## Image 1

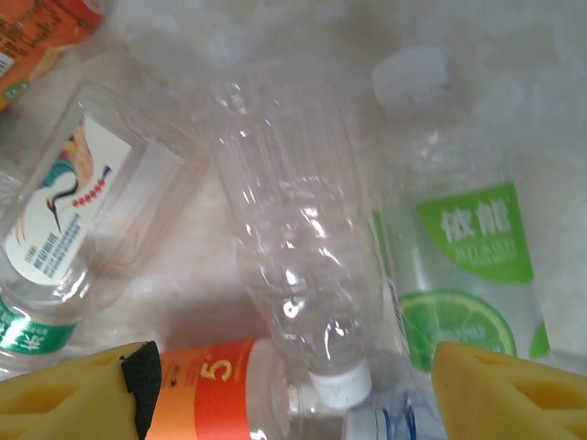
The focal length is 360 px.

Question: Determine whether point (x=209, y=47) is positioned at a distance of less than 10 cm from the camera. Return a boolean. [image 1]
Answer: False

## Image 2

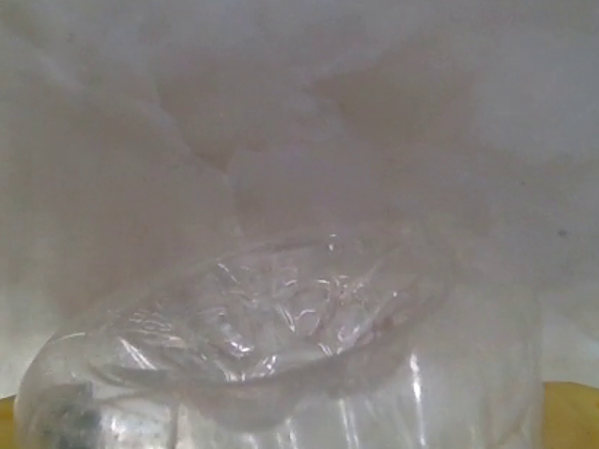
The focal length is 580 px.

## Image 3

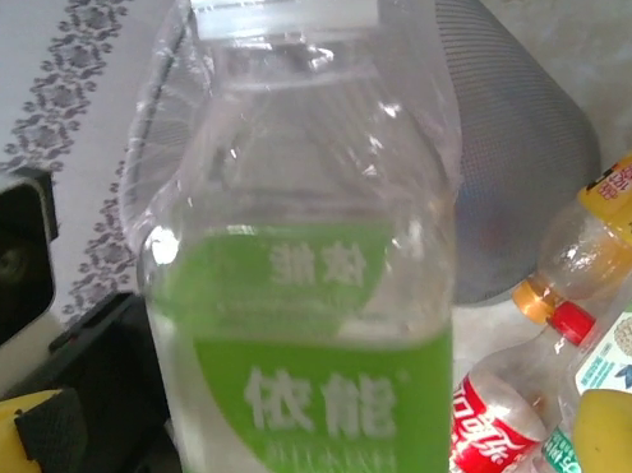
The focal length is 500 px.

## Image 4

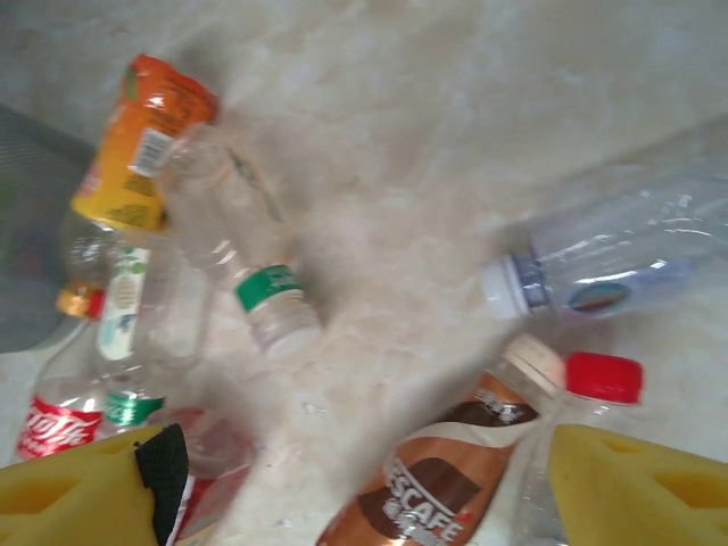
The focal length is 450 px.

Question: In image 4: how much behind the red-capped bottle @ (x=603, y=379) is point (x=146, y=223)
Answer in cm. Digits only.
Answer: 14.3

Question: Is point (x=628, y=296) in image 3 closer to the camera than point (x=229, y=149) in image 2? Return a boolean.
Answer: False

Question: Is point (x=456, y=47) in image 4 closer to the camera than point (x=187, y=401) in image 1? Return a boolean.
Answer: False

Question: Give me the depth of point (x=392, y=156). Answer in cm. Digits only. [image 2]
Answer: 10.2

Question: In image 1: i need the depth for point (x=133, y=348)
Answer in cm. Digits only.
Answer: 8.5

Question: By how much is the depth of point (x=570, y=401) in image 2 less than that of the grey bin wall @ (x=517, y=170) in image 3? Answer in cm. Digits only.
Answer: 23.1

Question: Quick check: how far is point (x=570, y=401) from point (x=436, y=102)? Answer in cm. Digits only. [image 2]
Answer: 5.2

